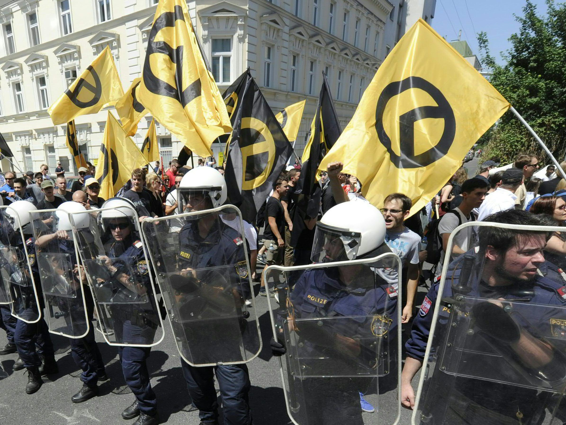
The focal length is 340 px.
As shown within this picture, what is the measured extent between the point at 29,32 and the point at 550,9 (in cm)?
2492

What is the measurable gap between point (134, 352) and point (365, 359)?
1.86 m

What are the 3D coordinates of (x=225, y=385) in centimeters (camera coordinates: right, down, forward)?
(-37, 111, 219)

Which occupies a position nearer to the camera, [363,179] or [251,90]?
[363,179]

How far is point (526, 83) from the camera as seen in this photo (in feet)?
34.0

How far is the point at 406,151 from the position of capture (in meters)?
2.90

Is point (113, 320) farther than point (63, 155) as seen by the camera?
No

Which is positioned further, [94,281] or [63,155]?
[63,155]

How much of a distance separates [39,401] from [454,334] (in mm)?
3468

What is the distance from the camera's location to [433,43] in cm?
275

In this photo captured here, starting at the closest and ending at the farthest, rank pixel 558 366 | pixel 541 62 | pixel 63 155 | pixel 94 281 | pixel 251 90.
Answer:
pixel 558 366
pixel 94 281
pixel 251 90
pixel 541 62
pixel 63 155

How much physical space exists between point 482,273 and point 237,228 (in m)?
1.37

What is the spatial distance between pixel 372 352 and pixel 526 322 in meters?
0.61

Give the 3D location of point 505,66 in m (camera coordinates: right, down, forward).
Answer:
(7.41, -4.87, 11.35)

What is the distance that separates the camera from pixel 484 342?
1289 millimetres

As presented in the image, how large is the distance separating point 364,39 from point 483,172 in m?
21.2

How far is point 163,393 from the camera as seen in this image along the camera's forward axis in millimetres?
3061

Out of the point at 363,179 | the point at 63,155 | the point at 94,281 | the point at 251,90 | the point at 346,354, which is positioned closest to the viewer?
the point at 346,354

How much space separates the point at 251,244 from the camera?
4.10 meters

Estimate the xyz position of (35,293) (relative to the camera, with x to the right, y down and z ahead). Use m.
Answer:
(-2.09, 0.68, 2.88)

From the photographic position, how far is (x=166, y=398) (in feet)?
9.82

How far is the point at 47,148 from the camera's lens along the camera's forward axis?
20109mm

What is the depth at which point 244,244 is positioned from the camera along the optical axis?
2.03 m
